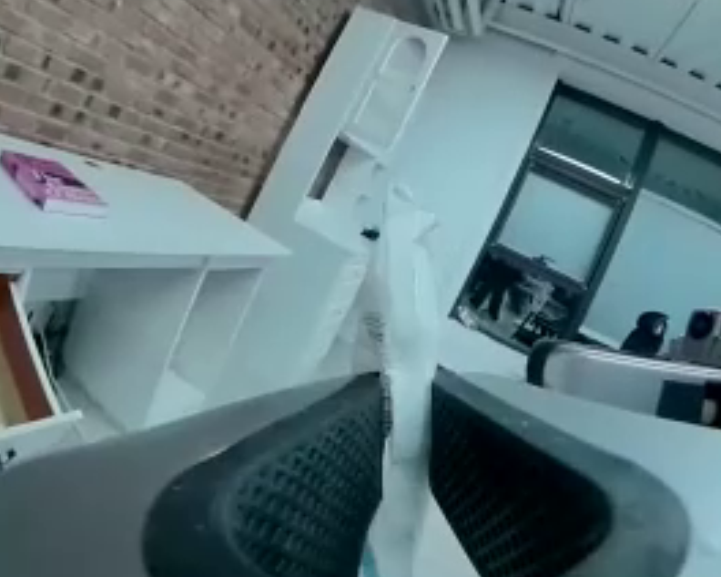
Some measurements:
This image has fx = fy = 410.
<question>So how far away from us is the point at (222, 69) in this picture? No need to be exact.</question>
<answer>About 155 cm from the camera.</answer>
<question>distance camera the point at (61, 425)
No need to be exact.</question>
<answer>It's about 64 cm away.</answer>
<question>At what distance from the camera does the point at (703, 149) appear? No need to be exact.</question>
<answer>Its depth is about 288 cm.</answer>
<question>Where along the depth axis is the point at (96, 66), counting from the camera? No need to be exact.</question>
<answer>Close to 109 cm.</answer>
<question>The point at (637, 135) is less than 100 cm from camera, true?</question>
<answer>No</answer>
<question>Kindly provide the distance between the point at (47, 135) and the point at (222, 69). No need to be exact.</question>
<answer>Around 77 cm, point to point.</answer>
